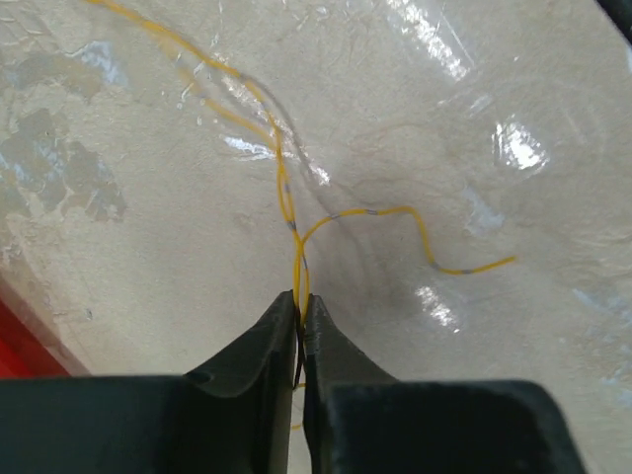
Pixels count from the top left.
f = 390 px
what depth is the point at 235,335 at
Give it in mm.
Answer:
about 178 mm
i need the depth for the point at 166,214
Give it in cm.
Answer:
about 16.8 cm
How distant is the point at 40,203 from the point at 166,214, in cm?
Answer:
about 6.4 cm
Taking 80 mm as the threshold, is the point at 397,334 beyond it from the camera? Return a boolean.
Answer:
true
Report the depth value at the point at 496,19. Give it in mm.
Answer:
about 129 mm
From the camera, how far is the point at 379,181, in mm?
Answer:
about 149 mm
